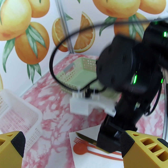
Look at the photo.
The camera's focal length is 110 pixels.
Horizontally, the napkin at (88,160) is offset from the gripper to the right.
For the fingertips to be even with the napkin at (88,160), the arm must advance 2.9 in.
